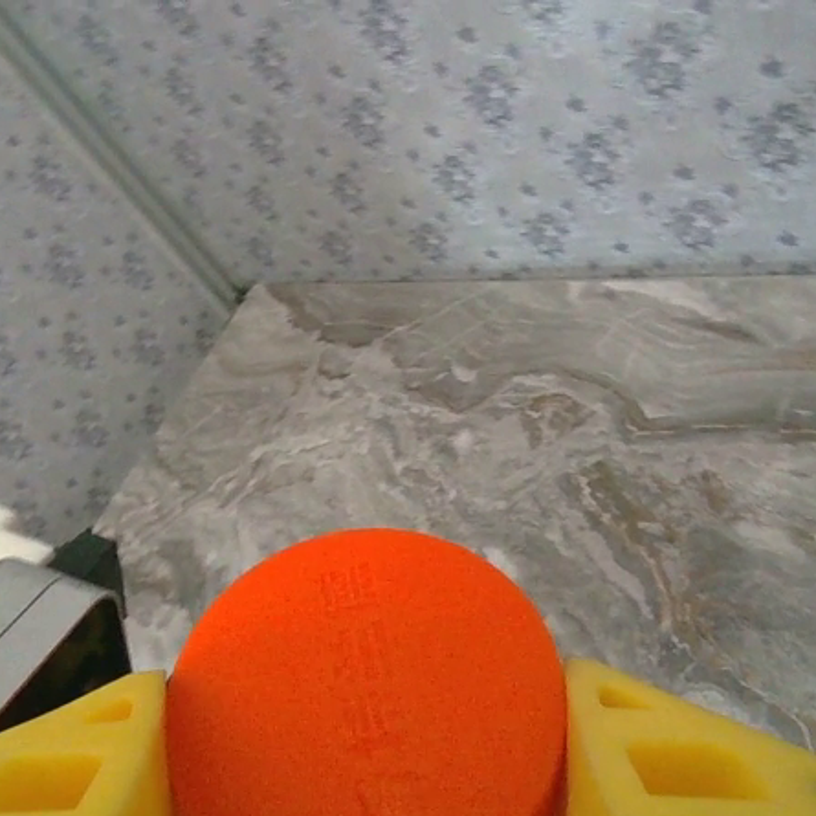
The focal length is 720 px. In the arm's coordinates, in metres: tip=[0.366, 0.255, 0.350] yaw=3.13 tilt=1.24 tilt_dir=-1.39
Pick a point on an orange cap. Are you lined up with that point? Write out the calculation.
Orange cap: at (369, 692)
Going straight down, the gripper lands at: (360, 712)
Offset right in the picture ≈ 0.007 m
Offset up in the picture ≈ -0.003 m
Picture right, in the arm's axes = (cos(yaw), sin(yaw)) = (cos(3.13), sin(3.13)) = (-1.000, 0.012)
Picture up, in the arm's axes = (-sin(yaw), cos(yaw)) = (-0.012, -1.000)
Move = offset right × picture right + offset up × picture up = 0.007 × (-1.000, 0.012) + (-0.003) × (-0.012, -1.000) = (-0.007, 0.003) m
Target = tip + move = (0.366, 0.255) + (-0.007, 0.003) = (0.359, 0.258) m
Length of the move = √((-0.007)² + 0.003²) = 0.008 m
Lined up (within 0.02 m)? 0.008 < 0.02, so yes
